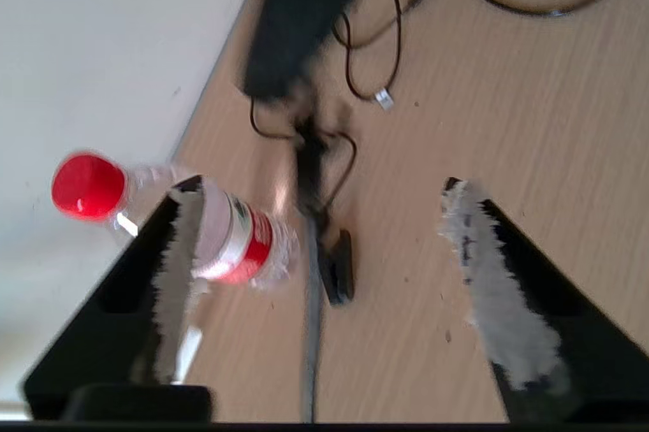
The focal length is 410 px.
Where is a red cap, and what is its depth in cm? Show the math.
Location: (88, 179)
Opposite edges: (55, 174), (120, 200)
Span in the image = sqrt((120 - 55)^2 + (200 - 174)^2) = 70 px
Actual span: about 3.2 cm
Depth = focal length * actual span / span in the image = 410 * 3.2 / 70 = 18.7 cm
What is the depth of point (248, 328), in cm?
36.5
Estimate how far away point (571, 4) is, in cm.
32.7
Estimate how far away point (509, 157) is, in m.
0.31
